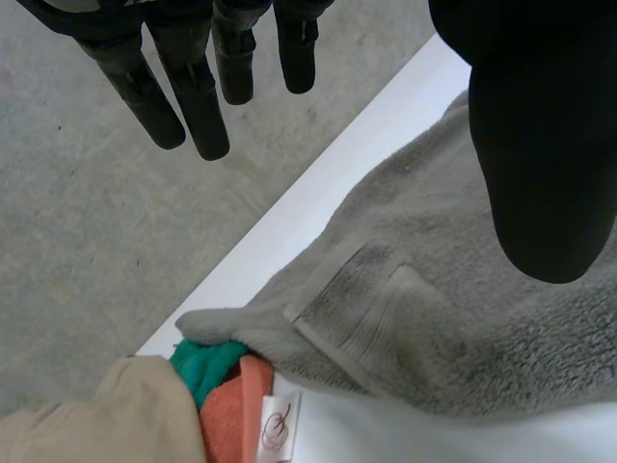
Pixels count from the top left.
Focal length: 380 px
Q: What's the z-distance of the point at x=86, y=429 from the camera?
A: Roughly 273 mm.
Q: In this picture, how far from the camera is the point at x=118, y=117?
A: Roughly 575 mm.
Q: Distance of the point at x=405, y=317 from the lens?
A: Roughly 270 mm.
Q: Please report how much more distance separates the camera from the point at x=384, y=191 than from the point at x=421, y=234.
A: Roughly 83 mm.
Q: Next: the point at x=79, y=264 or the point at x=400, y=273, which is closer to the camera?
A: The point at x=400, y=273.
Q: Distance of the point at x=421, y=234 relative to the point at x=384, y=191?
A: Roughly 97 mm.
